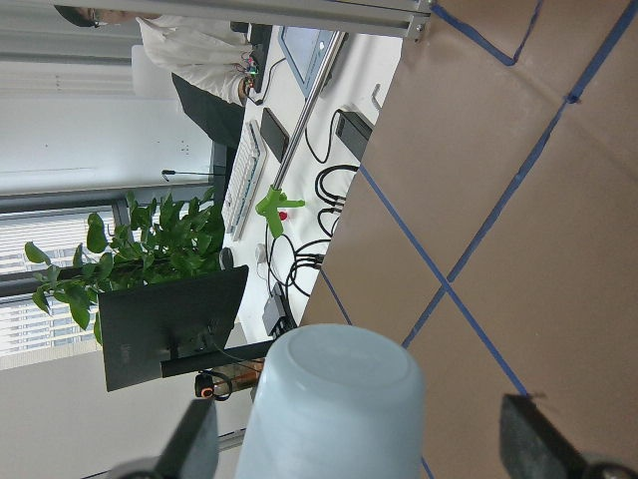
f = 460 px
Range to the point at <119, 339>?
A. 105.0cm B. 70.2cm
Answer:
A
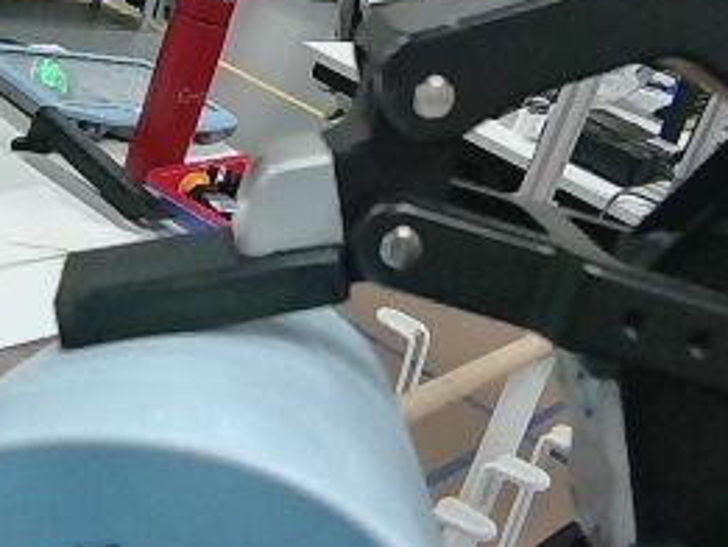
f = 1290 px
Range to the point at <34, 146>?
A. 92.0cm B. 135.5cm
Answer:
B
